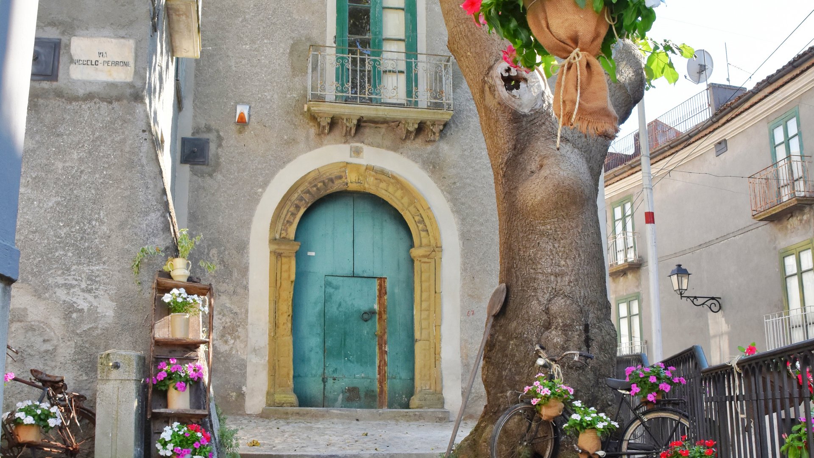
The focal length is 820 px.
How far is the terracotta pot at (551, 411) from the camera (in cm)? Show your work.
Edge pixels: (539, 409), (563, 409)
Real size ≈ 17.5 cm
Size in the image = 563 - 539 = 24 px
Depth = focal length * real size / size in the image = 820 * 17.5 / 24 = 597.9 cm
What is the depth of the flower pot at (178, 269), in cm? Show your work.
Edge pixels: (164, 267), (190, 267)
Real size ≈ 21.8 cm
Size in the image = 190 - 164 = 26 px
Depth = focal length * real size / size in the image = 820 * 21.8 / 26 = 687.5 cm
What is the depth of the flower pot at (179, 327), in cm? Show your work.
Edge pixels: (179, 312), (179, 338)
Real size ≈ 20.7 cm
Size in the image = 338 - 312 = 26 px
Depth = focal length * real size / size in the image = 820 * 20.7 / 26 = 652.8 cm
